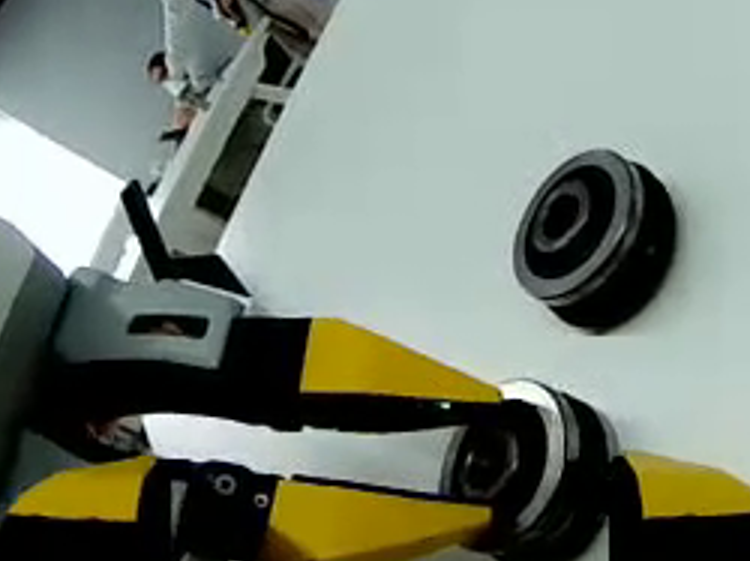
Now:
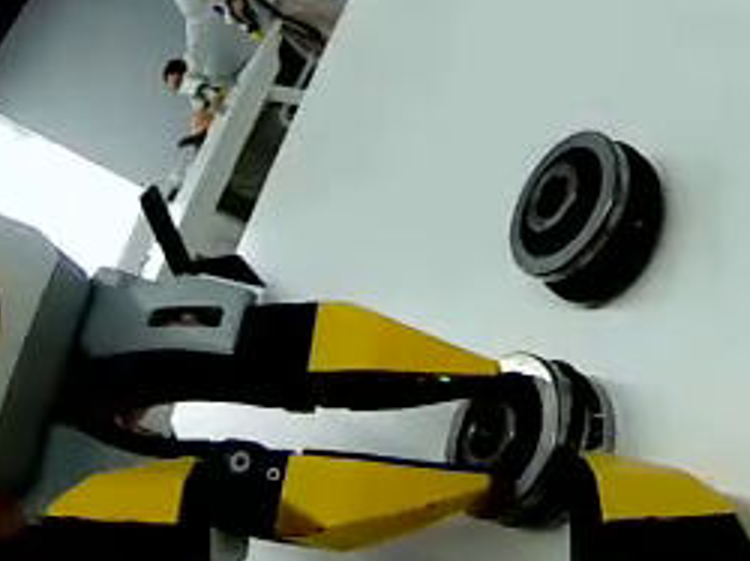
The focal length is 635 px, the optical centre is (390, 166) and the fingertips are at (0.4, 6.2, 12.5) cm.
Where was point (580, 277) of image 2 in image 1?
[588, 302]
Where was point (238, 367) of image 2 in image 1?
[223, 382]
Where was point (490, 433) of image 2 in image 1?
[490, 463]
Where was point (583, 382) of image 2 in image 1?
[589, 414]
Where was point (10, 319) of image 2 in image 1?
out of view
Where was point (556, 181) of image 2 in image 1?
[565, 200]
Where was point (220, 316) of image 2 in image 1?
[205, 327]
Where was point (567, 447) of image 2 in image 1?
[574, 475]
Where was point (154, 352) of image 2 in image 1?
[133, 361]
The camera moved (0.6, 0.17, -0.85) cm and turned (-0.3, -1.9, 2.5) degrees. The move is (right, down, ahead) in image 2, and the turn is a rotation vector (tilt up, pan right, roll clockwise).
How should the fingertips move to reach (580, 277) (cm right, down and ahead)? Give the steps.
Match in image 1: (588, 302)
Lens distortion: small
Corrected for the turn = (588, 302) rotated by (0.3, 1.9, -2.5) degrees = (617, 291)
Disparity in x = 617 − 580 = 37 px
Pixels from centre = 617 − 390 = 227 px
Depth = (focal length × move right − pixels from centre × move ahead) / disparity = (635 × 0.6 − 227 × (-0.85)) / 37 = (381 − (-192.95)) / 37 = 573.95 / 37 = 15.5 cm
Right of the camera ≈ 4.8 cm
Down from the camera ≈ 2.8 cm
From the fingertips = (right, down, depth) − fingertips = (4.8, 2.8, 15.5) − (0.4, 6.2, 12.5) = (4.4, -3.4, 3.0) cm
Between the fingers? no
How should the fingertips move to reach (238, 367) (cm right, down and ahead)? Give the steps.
Match in image 1: (223, 382)
Lens distortion: too large to triangulate
Estimated depth ≈ 15.5 cm
Right of the camera ≈ -3.9 cm
Down from the camera ≈ 5.2 cm
From the fingertips = (right, down, depth) − fingertips = (-3.9, 5.2, 15.5) − (0.4, 6.2, 12.5) = (-4.3, -1.0, 3.0) cm
Between the fingers? no
